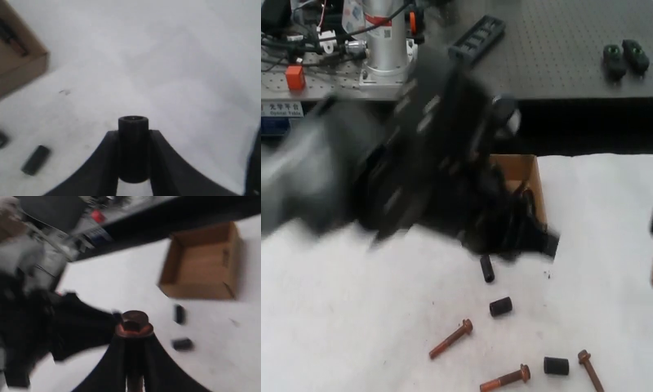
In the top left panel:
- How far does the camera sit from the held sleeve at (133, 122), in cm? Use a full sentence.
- In camera coordinates, the held sleeve at (133, 122) has a depth of 10.7 cm.
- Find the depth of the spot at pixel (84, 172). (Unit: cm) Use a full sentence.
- The depth of the spot at pixel (84, 172) is 7.5 cm.
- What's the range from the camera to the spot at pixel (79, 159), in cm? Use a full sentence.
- The depth of the spot at pixel (79, 159) is 27.4 cm.
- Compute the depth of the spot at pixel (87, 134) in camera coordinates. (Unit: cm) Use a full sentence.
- The z-distance from the camera to the spot at pixel (87, 134) is 29.2 cm.
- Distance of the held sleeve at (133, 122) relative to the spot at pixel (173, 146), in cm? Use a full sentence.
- The held sleeve at (133, 122) lies at a distance from the spot at pixel (173, 146) of about 25.4 cm.
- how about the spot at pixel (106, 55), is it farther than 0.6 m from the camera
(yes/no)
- No.
